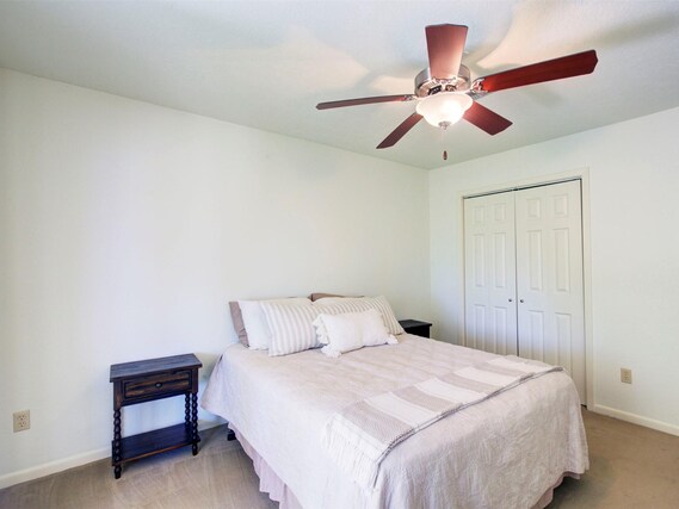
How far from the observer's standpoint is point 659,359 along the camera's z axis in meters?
2.57

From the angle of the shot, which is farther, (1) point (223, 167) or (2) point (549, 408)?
(1) point (223, 167)

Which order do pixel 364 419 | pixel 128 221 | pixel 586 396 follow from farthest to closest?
pixel 586 396 → pixel 128 221 → pixel 364 419

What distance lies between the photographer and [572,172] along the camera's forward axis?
302 centimetres

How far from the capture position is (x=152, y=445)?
230cm

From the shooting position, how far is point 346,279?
138 inches

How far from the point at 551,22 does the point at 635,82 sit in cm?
101

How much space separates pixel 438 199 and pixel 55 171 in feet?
11.4

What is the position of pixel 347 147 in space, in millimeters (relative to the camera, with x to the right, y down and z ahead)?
(87, -1032, 3422)

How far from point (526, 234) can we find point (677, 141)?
126 cm

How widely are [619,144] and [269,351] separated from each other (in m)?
3.14

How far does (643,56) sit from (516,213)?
5.75 feet

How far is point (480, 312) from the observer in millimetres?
3780

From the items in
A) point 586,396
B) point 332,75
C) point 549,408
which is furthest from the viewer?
point 586,396

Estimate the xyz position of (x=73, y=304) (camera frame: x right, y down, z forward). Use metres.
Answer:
(-1.65, 0.31, 2.29)

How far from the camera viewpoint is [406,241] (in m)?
4.02

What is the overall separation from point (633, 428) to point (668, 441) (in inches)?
8.6

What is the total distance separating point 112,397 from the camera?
92.3 inches

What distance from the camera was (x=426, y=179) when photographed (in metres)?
4.25

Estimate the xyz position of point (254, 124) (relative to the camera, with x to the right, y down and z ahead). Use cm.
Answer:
(-68, -104, 289)

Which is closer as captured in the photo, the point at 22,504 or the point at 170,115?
the point at 22,504

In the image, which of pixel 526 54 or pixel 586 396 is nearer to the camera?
pixel 526 54

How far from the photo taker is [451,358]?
2.24 m
